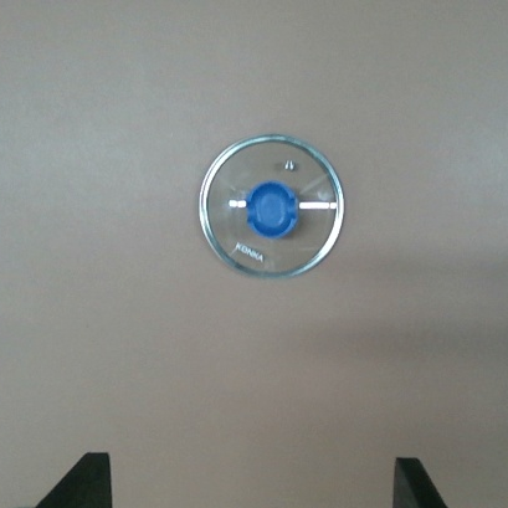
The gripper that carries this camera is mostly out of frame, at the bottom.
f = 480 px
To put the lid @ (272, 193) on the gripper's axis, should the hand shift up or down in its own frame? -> up
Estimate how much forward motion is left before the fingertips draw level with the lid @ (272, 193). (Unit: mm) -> 382 millimeters
